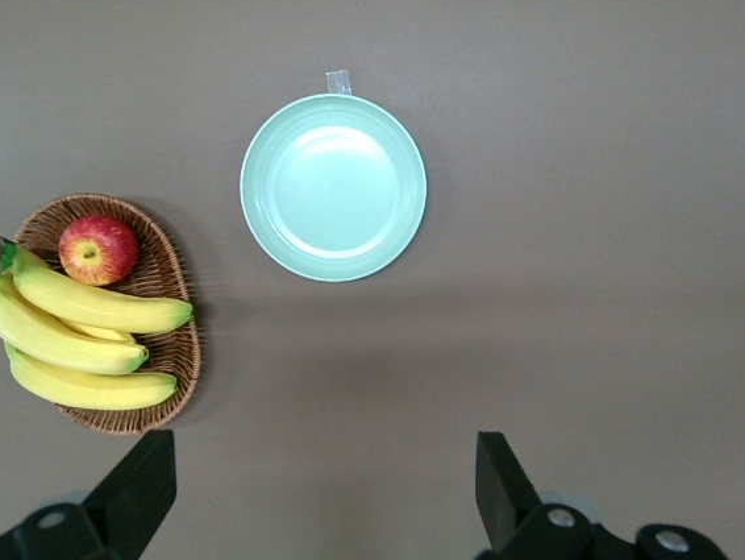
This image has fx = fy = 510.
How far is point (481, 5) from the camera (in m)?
0.527
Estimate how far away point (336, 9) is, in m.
0.538
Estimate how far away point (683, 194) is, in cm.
53.7
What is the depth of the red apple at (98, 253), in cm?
53.9
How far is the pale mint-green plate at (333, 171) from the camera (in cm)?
53.7
